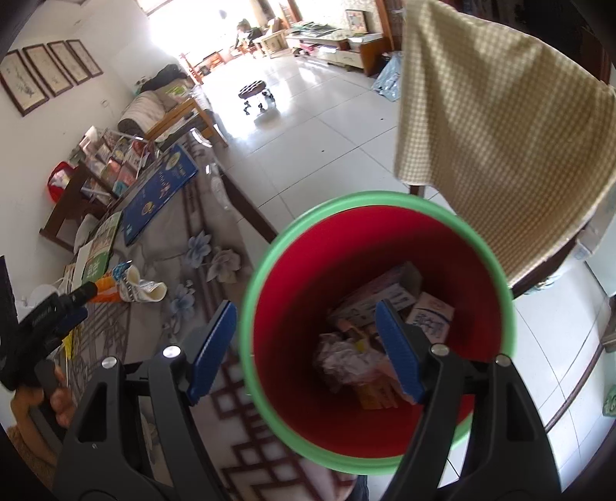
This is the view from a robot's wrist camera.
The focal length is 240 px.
Could you work out the distance between the cup at column 142, row 288 and the milk carton at column 431, row 316? Report lengths in centimetres.
39.2 cm

Which is more close to camera, the milk carton at column 431, row 316 or the cup at column 142, row 288?
The milk carton

For this image, is the camera closer to the point at column 464, row 249 or not, when compared with the point at column 425, row 131? Yes or no?
Yes

How far away from the viewer does the point at column 262, row 103 sit? Report lengths in centimetres.
219.9 cm

How far away does the point at column 427, row 258 sit from the point where this was shot? Report lengths in centimetres.
25.1 cm

